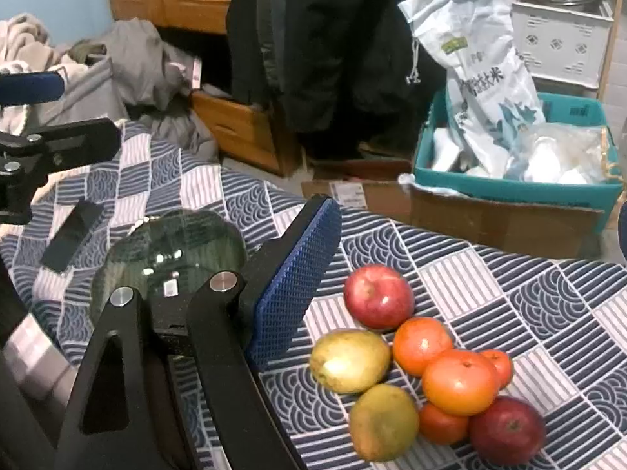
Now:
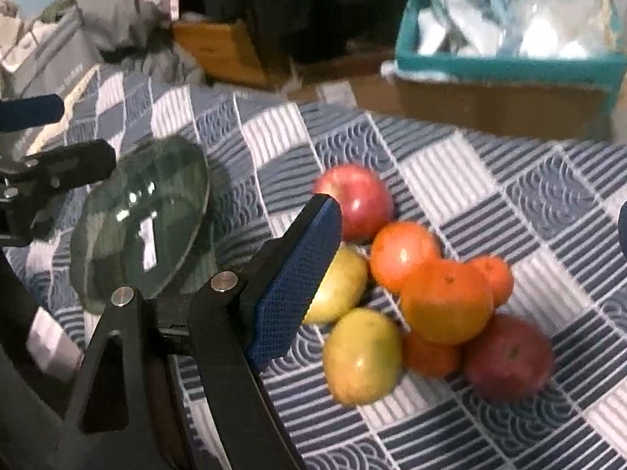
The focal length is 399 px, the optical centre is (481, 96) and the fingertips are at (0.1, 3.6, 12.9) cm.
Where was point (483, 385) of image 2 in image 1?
[487, 449]
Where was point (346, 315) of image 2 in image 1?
[371, 388]
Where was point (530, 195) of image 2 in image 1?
[530, 302]
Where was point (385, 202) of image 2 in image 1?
[409, 300]
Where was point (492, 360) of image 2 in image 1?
[496, 429]
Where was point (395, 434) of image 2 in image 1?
out of view
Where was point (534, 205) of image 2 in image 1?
[533, 310]
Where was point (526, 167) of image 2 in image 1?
[527, 279]
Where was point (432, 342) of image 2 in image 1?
[444, 411]
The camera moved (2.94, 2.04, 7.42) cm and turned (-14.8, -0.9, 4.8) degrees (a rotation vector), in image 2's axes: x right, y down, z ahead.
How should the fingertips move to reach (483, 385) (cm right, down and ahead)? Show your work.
Same point in image 1: (487, 449)
Lens distortion: too large to triangulate
Depth ~ 22.8 cm
Right of the camera ~ 0.2 cm
Down from the camera ~ 20.6 cm
From the fingertips = (right, down, depth) - fingertips = (0.2, 20.6, 22.8) - (0.1, 3.6, 12.9) = (0.1, 17.0, 9.9) cm
Would closing now pinch that exact spot? no
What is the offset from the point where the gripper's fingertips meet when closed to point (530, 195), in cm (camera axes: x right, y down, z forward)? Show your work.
Same point in image 1: (530, 302)
Lens distortion: too large to triangulate
Depth ~ 38.1 cm
Right of the camera ~ 4.8 cm
Down from the camera ~ 9.7 cm
From the fingertips = (right, down, depth) - fingertips = (4.8, 9.7, 38.1) - (0.1, 3.6, 12.9) = (4.7, 6.1, 25.2) cm
Would closing now pinch that exact spot? no
